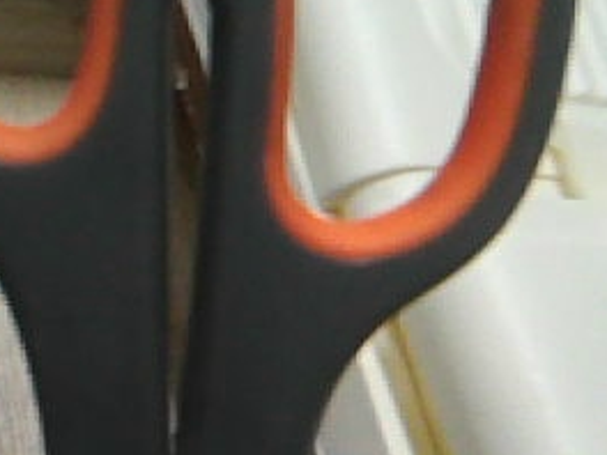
Let me know the depth of the scissors at pixel (162, 290). [centimetres]
9.4 centimetres
Let me know the depth of the surface at (93, 237). [centimetres]
9.1 centimetres
Let me know the depth of the surface at (283, 10). [centimetres]
9.1 centimetres
